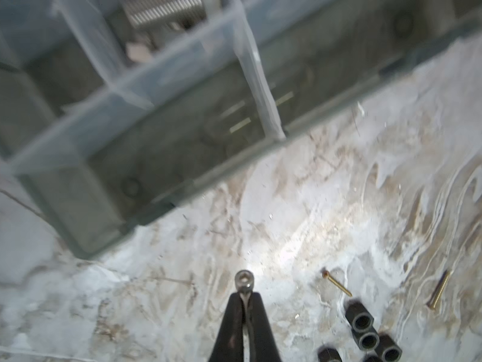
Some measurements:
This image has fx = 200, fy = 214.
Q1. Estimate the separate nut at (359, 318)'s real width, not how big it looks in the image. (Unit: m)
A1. 0.020 m

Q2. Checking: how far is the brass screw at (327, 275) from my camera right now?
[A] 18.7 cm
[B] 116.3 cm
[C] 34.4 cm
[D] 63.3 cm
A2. [A]

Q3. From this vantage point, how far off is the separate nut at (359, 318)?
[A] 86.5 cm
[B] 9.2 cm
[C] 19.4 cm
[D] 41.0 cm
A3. [C]

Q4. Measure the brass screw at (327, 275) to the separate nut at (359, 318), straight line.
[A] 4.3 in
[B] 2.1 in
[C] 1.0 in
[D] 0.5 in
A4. [B]

